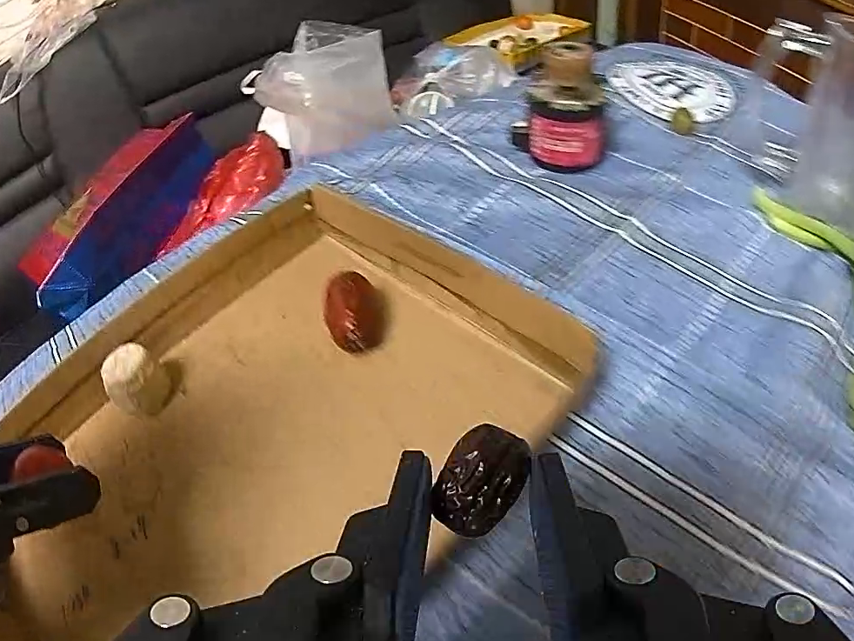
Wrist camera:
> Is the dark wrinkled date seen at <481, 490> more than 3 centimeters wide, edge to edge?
no
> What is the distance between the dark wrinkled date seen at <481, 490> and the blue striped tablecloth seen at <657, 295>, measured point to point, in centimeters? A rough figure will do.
roughly 20 centimeters
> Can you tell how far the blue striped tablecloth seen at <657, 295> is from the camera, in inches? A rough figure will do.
11 inches from the camera.
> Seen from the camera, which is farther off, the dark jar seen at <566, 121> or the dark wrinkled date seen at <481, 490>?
The dark jar is farther.
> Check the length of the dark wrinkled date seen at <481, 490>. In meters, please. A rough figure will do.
Looks like 0.03 meters.
